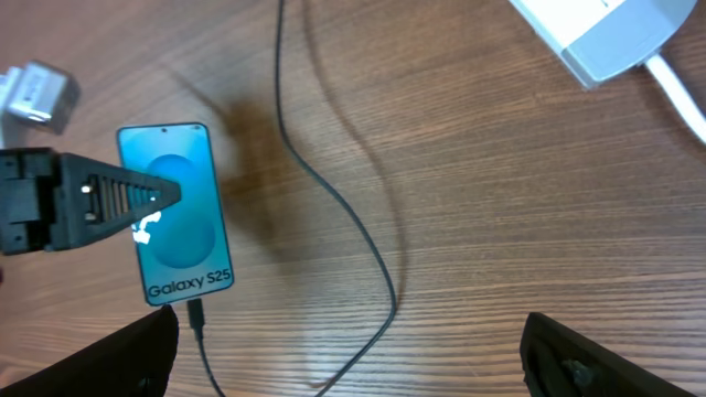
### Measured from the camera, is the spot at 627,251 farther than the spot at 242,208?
No

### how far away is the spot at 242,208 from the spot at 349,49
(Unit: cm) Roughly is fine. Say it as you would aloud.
Eighteen centimetres

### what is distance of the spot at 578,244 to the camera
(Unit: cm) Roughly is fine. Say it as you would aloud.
Twenty-four centimetres

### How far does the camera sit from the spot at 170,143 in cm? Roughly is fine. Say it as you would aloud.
Twenty-nine centimetres

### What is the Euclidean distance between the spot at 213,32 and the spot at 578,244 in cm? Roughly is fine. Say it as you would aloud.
Thirty-six centimetres

